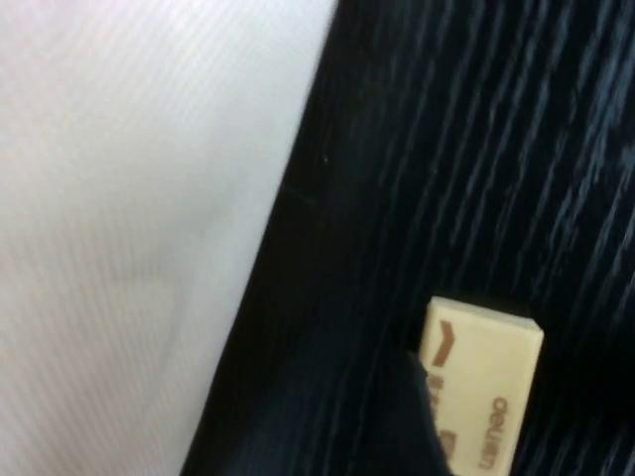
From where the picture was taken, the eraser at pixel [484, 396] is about 10.4 cm away.
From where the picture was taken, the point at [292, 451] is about 12.1 cm away.
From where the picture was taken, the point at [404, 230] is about 11.4 cm away.
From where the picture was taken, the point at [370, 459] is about 7.4 cm away.
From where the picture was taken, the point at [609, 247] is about 10.8 cm away.
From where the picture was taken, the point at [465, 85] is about 11.0 cm away.
